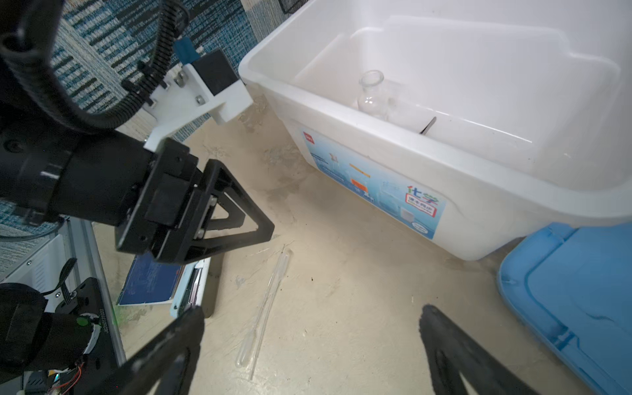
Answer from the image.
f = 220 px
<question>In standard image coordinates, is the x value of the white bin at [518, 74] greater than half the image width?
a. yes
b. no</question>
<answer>a.</answer>
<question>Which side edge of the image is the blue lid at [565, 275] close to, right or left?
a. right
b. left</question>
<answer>a.</answer>
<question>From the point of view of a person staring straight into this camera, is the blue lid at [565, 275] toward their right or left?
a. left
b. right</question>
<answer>a.</answer>
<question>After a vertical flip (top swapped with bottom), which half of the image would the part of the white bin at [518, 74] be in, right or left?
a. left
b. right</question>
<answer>b.</answer>
